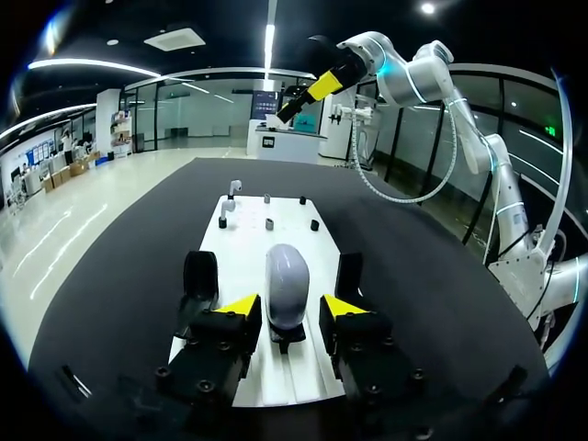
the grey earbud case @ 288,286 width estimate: 0.9 inches
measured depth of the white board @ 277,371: 3.8 inches
